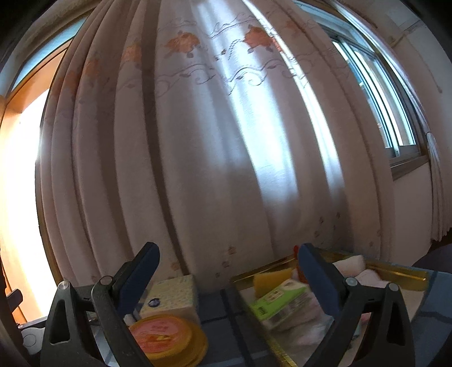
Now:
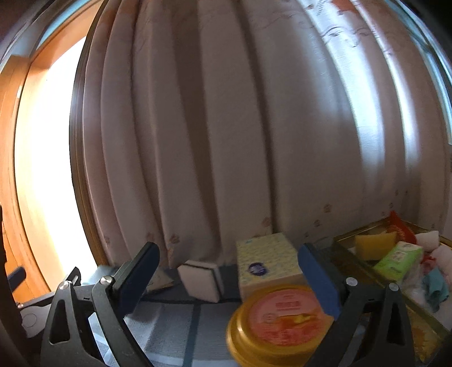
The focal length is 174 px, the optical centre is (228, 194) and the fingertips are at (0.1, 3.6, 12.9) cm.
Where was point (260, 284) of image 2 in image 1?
[151, 313]
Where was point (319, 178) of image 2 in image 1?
[215, 226]
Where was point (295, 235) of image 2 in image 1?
[205, 275]
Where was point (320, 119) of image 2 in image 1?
[209, 173]
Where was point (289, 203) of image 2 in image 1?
[191, 249]
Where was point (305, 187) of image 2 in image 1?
[203, 235]
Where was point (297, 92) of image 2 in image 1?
[186, 153]
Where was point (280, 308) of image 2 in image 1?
[153, 329]
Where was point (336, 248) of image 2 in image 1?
[232, 288]
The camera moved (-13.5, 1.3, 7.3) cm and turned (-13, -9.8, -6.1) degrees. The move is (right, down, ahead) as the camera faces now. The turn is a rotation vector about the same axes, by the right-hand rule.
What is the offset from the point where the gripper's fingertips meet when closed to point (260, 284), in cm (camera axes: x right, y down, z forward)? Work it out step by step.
In image 1: (151, 313)
Lens distortion: too large to triangulate
Estimated depth ~ 18.7 cm
Right of the camera ~ 3.9 cm
Down from the camera ~ 10.8 cm
From the fingertips = (right, down, depth) - fingertips = (3.9, 10.8, 18.7) - (0.1, 3.6, 12.9) = (3.8, 7.2, 5.8) cm
Is that point where the fingertips would close? no
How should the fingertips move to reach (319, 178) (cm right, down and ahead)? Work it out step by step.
In image 1: (215, 226)
Lens distortion: too large to triangulate
Estimated depth ~ 28.5 cm
Right of the camera ~ 16.7 cm
Down from the camera ~ -2.9 cm
From the fingertips = (right, down, depth) - fingertips = (16.7, -2.9, 28.5) - (0.1, 3.6, 12.9) = (16.6, -6.5, 15.6) cm
Is that point where the fingertips would close? no
